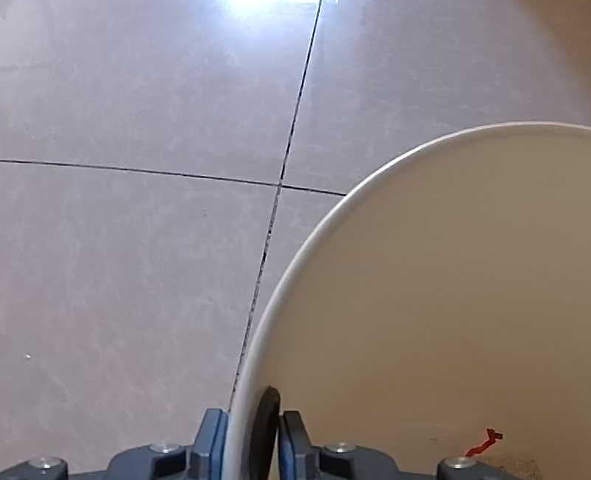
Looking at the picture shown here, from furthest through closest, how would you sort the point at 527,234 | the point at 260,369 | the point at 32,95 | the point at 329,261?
the point at 32,95
the point at 527,234
the point at 329,261
the point at 260,369

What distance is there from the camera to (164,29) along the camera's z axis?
63.8 centimetres

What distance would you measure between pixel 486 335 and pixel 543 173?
0.268ft

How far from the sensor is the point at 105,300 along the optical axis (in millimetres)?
425

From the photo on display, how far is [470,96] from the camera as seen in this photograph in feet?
1.90

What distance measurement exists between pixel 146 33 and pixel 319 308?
583mm

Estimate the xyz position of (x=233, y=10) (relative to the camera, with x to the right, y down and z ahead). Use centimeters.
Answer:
(-7.5, -29.7, 66.2)

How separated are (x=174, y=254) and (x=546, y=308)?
1.026 feet

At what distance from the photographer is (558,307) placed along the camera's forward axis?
0.724ft

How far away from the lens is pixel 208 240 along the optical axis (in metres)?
0.46

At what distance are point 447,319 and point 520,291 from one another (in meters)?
0.03

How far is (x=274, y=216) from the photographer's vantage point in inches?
18.70

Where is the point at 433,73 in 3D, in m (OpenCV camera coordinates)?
(0.159, -0.193, 0.598)

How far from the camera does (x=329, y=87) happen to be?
22.63 inches

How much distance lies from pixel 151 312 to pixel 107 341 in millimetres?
42

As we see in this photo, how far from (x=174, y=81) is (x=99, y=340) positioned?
1.013 ft

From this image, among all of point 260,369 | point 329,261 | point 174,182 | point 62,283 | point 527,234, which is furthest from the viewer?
point 174,182

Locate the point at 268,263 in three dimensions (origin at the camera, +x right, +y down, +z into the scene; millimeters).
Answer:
(-22, 19, 446)

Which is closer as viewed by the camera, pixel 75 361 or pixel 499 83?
pixel 75 361

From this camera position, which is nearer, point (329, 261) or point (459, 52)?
point (329, 261)

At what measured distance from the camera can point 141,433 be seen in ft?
1.19

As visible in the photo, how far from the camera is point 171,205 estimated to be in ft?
1.58

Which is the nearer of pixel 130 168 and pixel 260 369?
pixel 260 369
